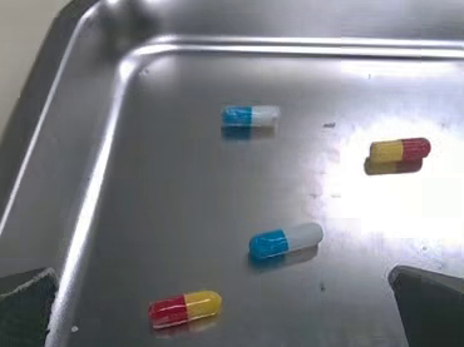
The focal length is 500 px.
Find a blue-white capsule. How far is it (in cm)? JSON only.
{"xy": [285, 241], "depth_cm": 14.9}
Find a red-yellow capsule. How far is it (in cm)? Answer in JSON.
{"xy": [413, 149], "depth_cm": 16.7}
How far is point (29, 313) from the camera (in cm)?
8.6
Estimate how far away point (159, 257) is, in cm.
15.3
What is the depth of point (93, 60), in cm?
19.3
